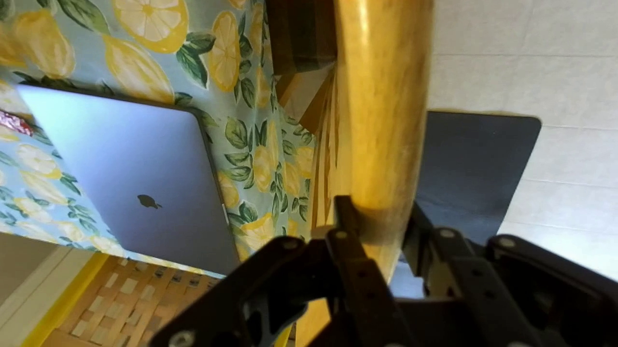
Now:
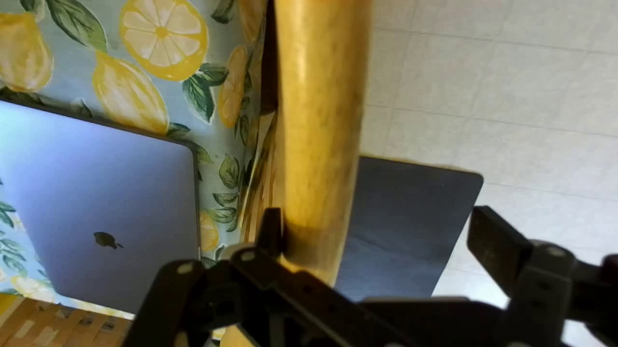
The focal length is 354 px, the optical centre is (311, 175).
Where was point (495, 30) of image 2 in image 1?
out of view
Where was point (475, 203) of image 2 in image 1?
[533, 150]
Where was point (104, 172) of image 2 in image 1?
[132, 142]
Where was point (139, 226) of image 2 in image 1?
[170, 188]
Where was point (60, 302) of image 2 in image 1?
[129, 257]
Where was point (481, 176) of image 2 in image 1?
[538, 120]
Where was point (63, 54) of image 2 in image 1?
[79, 41]
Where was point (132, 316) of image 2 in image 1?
[185, 267]
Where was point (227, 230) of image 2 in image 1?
[244, 187]
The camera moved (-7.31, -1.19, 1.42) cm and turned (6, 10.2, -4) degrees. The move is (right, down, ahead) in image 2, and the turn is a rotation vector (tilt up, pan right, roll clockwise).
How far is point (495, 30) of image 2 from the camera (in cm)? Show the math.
In image 1: out of view, so can't triangulate
Estimated depth ≈ 94.0 cm
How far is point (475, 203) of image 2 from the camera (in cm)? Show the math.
In image 1: (533, 150)
Lens distortion: small
Corrected for the turn = (533, 150) rotated by (-6, -10.2, 4) degrees = (453, 200)
Disparity in x = 453 − 475 = -22 px
Pixels from centre = 453 − 311 = 142 px
Depth = (focal length × move right − pixels from centre × move ahead) / disparity = (354 × (-7.31) − 142 × 1.42) / (-22) = (-2587.74 − 201.64) / (-22) = -2789.38 / (-22) = 126.8 cm
